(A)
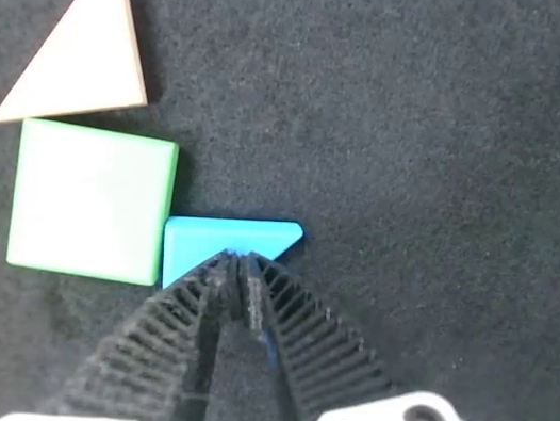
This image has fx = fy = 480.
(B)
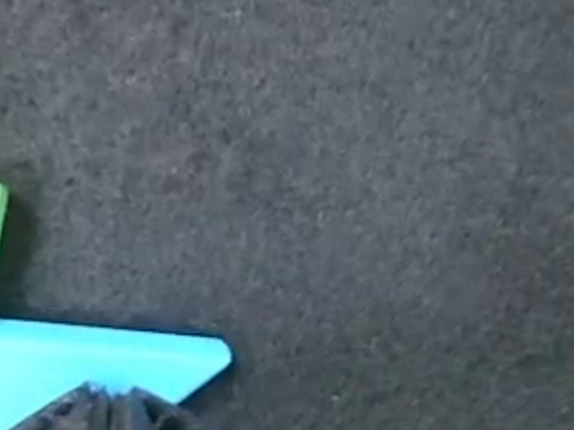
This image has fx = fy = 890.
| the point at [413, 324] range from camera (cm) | 14 |
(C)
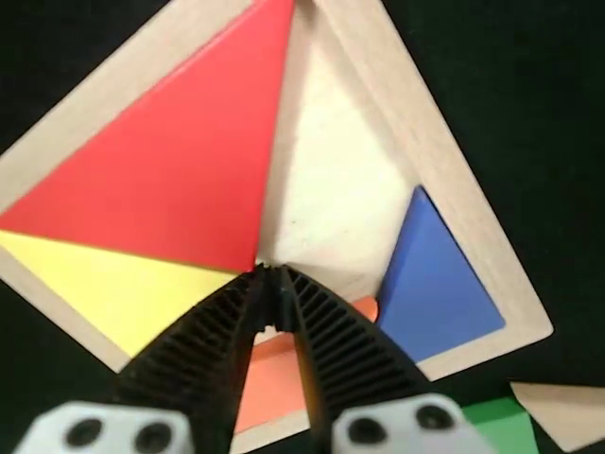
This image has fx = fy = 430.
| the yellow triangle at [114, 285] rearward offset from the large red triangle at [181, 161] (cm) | 2 |
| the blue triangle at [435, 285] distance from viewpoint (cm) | 13 |
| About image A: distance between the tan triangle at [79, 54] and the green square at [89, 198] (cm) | 3 |
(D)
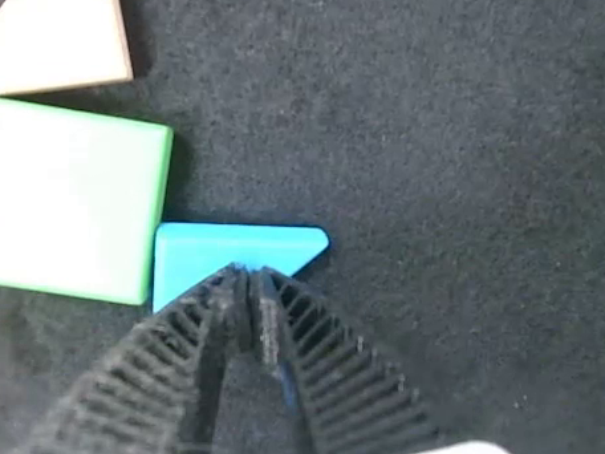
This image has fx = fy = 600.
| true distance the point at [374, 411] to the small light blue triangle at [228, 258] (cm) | 5 |
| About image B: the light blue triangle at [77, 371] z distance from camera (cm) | 12 |
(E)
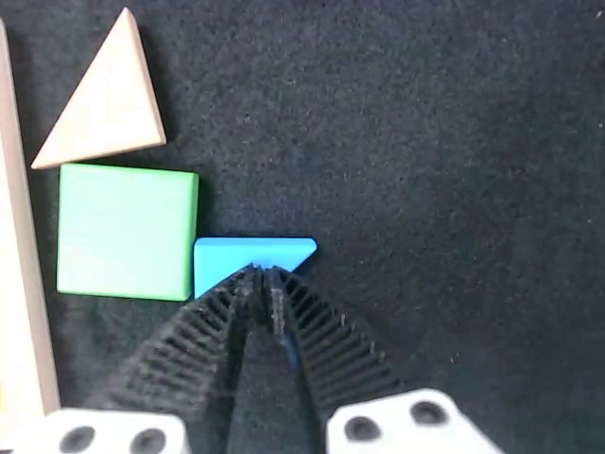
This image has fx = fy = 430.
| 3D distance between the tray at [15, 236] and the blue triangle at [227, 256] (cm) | 6 |
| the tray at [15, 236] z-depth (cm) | 12 |
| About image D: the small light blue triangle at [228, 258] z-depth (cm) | 12 |
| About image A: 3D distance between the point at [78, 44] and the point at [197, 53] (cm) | 3 |
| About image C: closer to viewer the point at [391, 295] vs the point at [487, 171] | point at [487, 171] |
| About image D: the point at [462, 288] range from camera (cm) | 13 |
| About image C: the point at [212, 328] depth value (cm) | 10 |
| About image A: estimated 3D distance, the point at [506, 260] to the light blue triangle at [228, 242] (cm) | 8 |
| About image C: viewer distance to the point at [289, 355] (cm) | 14 |
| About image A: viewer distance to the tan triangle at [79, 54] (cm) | 12 |
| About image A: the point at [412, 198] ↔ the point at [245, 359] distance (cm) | 6 |
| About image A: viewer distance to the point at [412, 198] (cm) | 13 |
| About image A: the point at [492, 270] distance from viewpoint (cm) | 13 |
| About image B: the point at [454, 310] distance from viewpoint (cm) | 14 |
